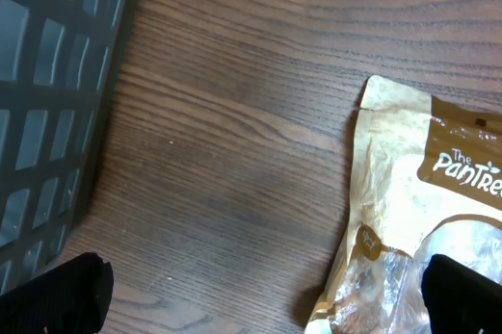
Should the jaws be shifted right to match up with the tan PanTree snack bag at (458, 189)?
Yes.
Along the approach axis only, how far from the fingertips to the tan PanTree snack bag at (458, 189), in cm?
Approximately 9.7 cm.
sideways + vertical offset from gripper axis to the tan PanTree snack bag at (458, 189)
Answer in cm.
12.8 cm right; 2.9 cm down.
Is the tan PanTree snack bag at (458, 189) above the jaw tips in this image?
Yes.
